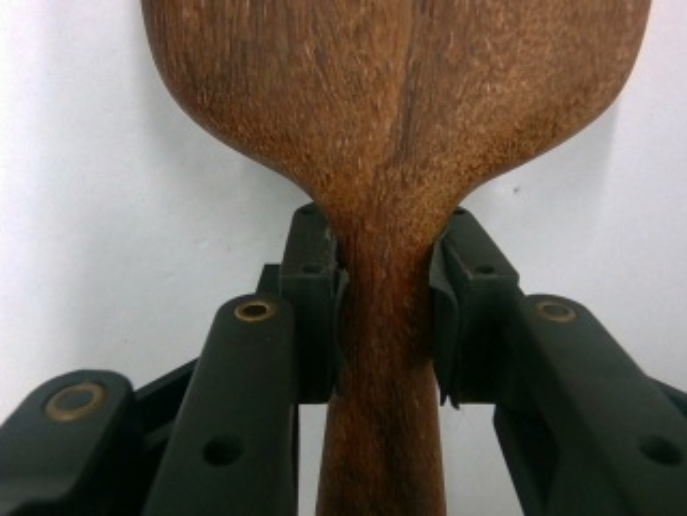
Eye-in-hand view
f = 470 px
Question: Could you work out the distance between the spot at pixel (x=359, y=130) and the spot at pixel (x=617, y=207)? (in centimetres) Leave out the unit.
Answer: 7.3

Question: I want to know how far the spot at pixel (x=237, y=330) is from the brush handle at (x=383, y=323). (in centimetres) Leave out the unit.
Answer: 2.5

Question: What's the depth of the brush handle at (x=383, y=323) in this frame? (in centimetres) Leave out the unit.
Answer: 7.8

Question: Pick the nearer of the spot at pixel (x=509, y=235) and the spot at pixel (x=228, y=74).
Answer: spot at pixel (x=228, y=74)

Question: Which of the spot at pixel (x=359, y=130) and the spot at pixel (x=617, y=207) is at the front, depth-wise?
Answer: spot at pixel (x=359, y=130)

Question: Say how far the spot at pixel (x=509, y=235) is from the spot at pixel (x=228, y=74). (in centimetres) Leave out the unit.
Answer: 7.2

